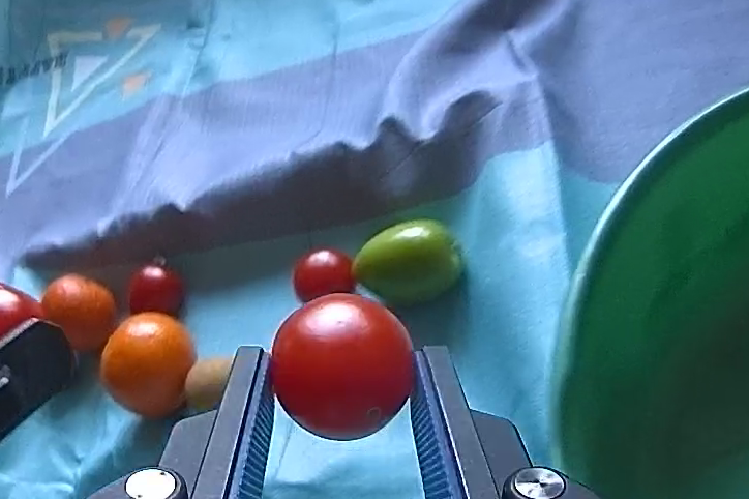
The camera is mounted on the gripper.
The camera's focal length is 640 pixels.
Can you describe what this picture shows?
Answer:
A gripper holds a shiny red ball-shaped item above a blue and grey cloth, with small red, orange and green fruits or vegetables behind it and a large green container on the right.
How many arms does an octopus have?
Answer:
An octopus has eight arms.
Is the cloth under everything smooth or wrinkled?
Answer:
The cloth is wrinkled, with raised folds running across it.
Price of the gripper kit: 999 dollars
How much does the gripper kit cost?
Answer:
999 dollars
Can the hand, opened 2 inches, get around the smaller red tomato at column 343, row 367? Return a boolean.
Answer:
True
